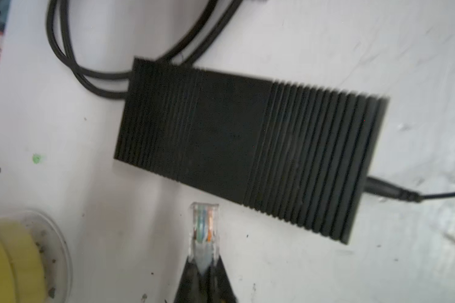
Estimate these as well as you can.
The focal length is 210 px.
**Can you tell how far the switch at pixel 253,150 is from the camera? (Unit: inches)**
4.4

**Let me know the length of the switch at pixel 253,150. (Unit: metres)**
0.139

